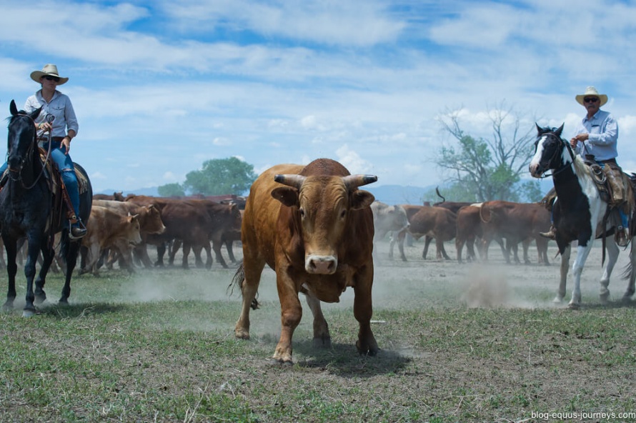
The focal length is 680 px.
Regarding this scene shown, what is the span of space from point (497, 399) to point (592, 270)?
1668 centimetres

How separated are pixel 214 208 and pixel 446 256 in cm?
965

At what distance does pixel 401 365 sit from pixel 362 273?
89 cm

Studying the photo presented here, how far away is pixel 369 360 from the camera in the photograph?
20.3 ft

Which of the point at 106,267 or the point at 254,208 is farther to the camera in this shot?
the point at 106,267

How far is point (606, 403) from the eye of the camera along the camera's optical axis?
4859mm

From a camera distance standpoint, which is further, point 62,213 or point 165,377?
point 62,213

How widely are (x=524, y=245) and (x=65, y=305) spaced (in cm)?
1961

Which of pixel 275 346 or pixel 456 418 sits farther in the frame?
pixel 275 346

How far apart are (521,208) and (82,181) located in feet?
60.3

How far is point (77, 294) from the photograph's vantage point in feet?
39.3

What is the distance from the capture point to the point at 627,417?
4520 mm

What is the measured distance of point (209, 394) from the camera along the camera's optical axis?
484 centimetres

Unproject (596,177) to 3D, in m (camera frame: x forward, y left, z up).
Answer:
(11.15, -4.53, 0.55)

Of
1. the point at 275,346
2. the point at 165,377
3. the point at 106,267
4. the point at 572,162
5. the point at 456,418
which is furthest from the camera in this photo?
the point at 106,267

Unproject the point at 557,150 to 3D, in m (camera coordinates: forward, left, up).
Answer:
(10.81, -3.78, 0.97)

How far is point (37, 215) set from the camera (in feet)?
28.8

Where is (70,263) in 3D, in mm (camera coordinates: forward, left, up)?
(10320, 3735, -781)

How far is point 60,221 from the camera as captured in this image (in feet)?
30.6

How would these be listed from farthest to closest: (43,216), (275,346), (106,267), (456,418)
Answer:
1. (106,267)
2. (43,216)
3. (275,346)
4. (456,418)

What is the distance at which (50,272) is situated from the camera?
17.6 metres

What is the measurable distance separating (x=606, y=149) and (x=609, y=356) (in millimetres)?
6308

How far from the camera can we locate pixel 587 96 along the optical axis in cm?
1159
